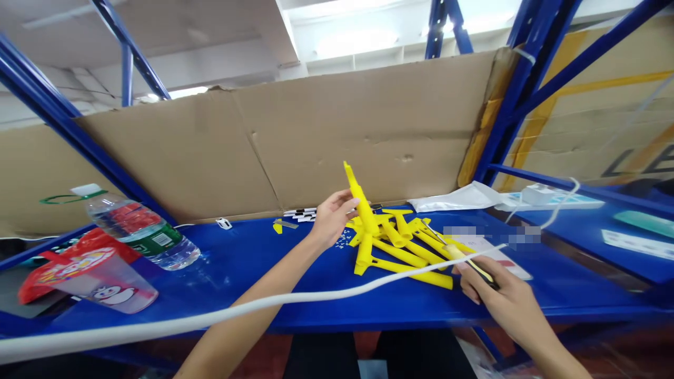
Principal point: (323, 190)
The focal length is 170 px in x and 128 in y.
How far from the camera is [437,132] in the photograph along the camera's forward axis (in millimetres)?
454

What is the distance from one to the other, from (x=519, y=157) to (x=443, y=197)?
25.3 centimetres

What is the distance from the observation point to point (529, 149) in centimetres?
49.1

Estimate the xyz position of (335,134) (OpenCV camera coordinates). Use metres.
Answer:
(0.032, -0.200, 0.448)

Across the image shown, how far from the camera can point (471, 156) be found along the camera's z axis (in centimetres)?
50.8

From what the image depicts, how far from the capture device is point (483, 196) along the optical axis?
1.721 ft

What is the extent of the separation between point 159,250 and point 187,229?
0.323 m

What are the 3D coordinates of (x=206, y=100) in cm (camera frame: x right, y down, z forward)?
(-29.2, -29.5, 41.2)

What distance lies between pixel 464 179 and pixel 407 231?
13.51 inches

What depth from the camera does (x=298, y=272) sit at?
300 millimetres

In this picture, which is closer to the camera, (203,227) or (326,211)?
(326,211)

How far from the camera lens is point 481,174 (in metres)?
0.522

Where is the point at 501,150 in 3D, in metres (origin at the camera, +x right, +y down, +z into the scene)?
(0.502, -0.149, 0.469)

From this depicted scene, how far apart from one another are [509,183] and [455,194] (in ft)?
0.641

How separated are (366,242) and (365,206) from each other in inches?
6.11

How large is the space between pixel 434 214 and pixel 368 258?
0.330 metres

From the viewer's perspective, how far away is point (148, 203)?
57.6 cm

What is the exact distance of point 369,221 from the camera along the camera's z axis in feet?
1.096

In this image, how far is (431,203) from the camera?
1.860ft

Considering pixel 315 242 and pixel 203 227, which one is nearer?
pixel 315 242
